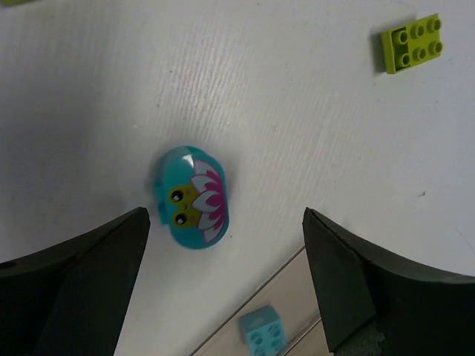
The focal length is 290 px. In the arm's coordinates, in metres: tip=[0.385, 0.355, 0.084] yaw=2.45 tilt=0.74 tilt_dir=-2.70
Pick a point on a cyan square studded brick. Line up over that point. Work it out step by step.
Cyan square studded brick: at (261, 326)
Going straight down, the gripper lands at: (208, 197)
Error right in the image ≈ 0.046 m
Error up in the image ≈ -0.118 m
Image right, in the arm's axes = (cos(yaw), sin(yaw)) = (cos(2.45), sin(2.45)) = (-0.770, 0.638)
Image up, in the arm's axes = (-sin(yaw), cos(yaw)) = (-0.638, -0.770)
Move = error right × image right + error up × image up = 0.046 × (-0.770, 0.638) + (-0.118) × (-0.638, -0.770) = (0.040, 0.120) m
Goal = tip + move = (0.385, 0.355) + (0.040, 0.120) = (0.425, 0.475) m
Distance to move = √(0.040² + 0.120²) = 0.126 m
Lined up before moving (within 0.02 m)? 0.126 ≥ 0.02, so no
